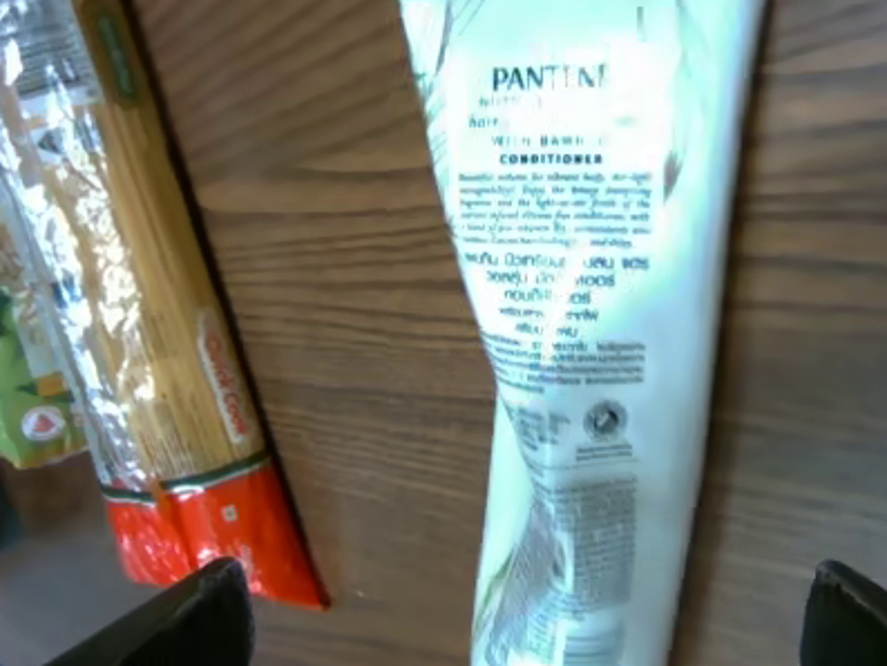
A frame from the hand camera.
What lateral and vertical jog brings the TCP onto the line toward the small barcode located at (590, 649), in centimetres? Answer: right: 1.5, down: 5.5
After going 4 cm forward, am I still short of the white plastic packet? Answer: Yes.
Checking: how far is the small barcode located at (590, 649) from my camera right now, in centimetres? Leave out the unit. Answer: 15.6
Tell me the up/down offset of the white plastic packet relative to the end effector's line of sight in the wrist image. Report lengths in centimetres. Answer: up: 6.6
